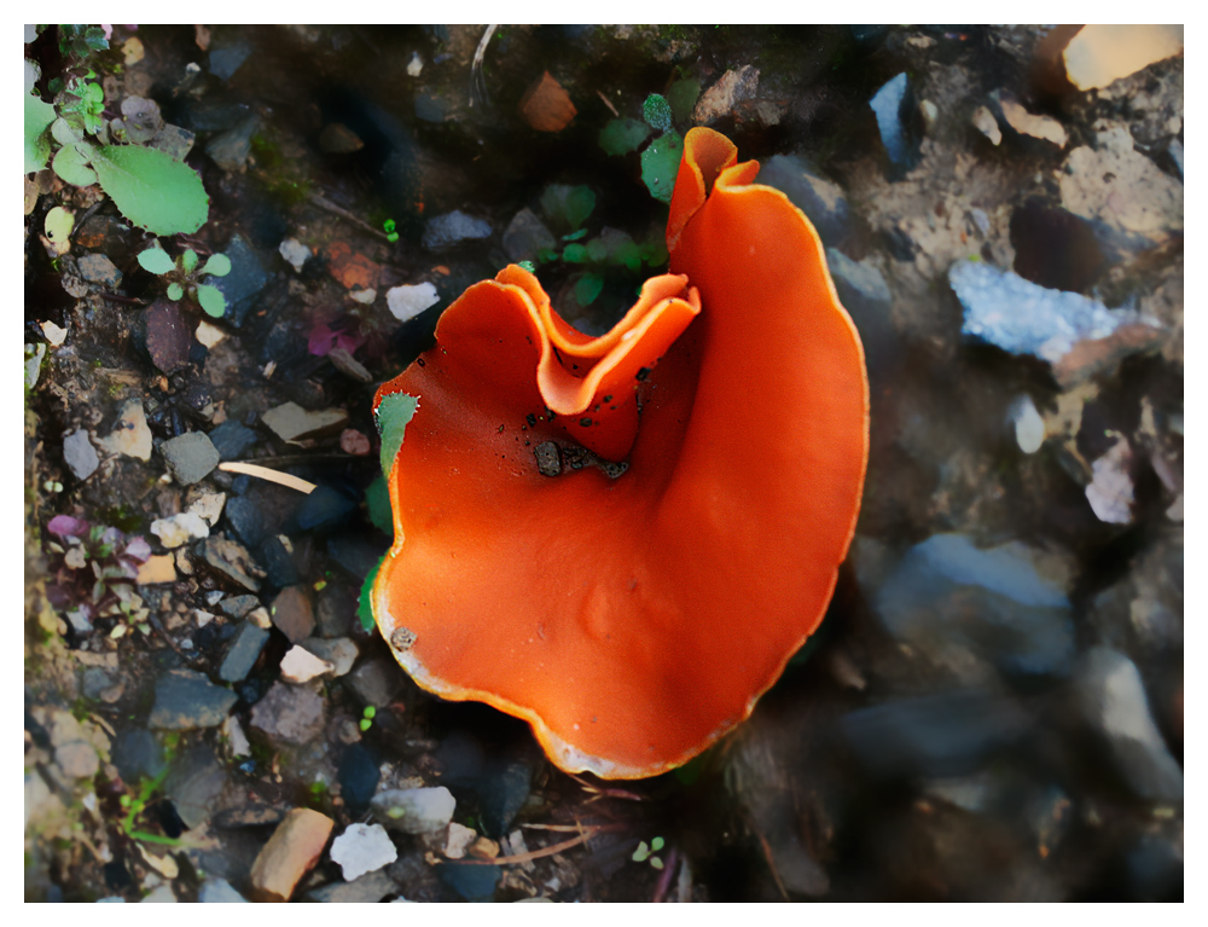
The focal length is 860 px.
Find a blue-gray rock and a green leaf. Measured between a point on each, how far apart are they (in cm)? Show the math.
Blue-gray rock: at (979, 604), depth: about 9.2 cm
Green leaf: at (152, 189), depth: about 10.7 cm
Difference across the image: about 10.8 cm
Depth difference = 10.7 - 9.2 = 1.5 cm
Distance = sqrt(difference across the image^2 + depth difference^2) = sqrt(10.8^2 + 1.5^2) = 10.9 cm
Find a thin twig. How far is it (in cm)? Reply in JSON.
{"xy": [269, 475], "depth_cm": 11.5}
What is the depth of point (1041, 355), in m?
0.091
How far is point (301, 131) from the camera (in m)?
0.109
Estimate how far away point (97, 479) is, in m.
0.111
